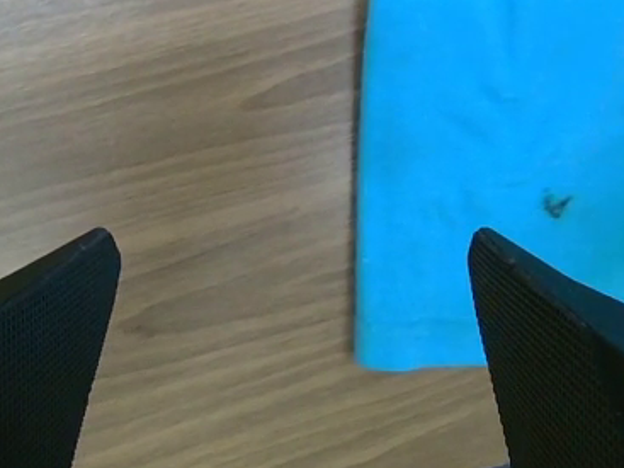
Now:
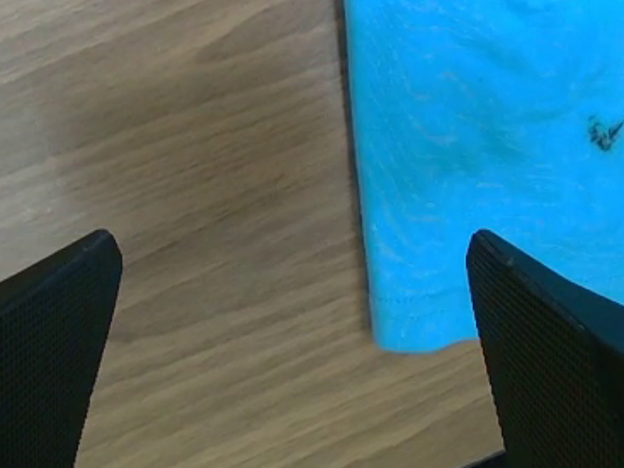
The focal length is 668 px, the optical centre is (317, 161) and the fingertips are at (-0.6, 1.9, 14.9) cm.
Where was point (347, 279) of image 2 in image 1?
[337, 304]
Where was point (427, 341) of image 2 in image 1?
[401, 363]
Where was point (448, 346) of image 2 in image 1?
[418, 371]
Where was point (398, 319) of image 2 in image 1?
[378, 340]
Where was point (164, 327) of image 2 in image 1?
[181, 326]
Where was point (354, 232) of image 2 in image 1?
[348, 263]
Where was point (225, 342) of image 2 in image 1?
[230, 346]
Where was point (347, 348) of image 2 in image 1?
[330, 365]
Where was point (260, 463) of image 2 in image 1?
[244, 465]
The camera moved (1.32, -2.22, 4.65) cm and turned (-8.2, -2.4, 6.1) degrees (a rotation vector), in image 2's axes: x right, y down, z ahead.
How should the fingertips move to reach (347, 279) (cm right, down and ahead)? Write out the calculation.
Match in image 1: (337, 304)
Lens distortion: small
Without the rotation = (337, 304) rotated by (8.2, 2.4, -6.1) degrees = (374, 202)
Disparity in y = 202 − 279 = -77 px
Pixels from centre = 202 − 161 = 41 px
Depth = (focal length × move down − pixels from centre × move ahead) / disparity = (668 × (-2.22) − 41 × 4.65) / (-77) = (-1482.96 − 190.65) / (-77) = -1673.61 / (-77) = 21.7 cm
Right of the camera = (x − centre x) × depth / focal length = (347 − 317) × 21.7 / 668 = 1.0 cm
Down from the camera = (y − centre y) × depth / focal length = (279 − 161) × 21.7 / 668 = 3.8 cm
From the fingertips = (right, down, depth) − fingertips = (1.0, 3.8, 21.7) − (-0.6, 1.9, 14.9) = (1.6, 1.9, 6.8) cm
Is that point where the fingertips would close? no
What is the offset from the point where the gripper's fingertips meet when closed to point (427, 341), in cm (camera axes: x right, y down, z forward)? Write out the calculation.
Match in image 1: (401, 363)
Lens distortion: small
Without the rotation = (401, 363) rotated by (8.2, 2.4, -6.1) degrees = (442, 252)
Disparity in y = 252 − 341 = -89 px
Pixels from centre = 252 − 161 = 91 px
Depth = (focal length × move down − pixels from centre × move ahead) / disparity = (668 × (-2.22) − 91 × 4.65) / (-89) = (-1482.96 − 423.15) / (-89) = -1906.11 / (-89) = 21.4 cm
Right of the camera = (x − centre x) × depth / focal length = (427 − 317) × 21.4 / 668 = 3.5 cm
Down from the camera = (y − centre y) × depth / focal length = (341 − 161) × 21.4 / 668 = 5.8 cm
From the fingertips = (right, down, depth) − fingertips = (3.5, 5.8, 21.4) − (-0.6, 1.9, 14.9) = (4.1, 3.9, 6.5) cm
Is that point where the fingertips would close? no
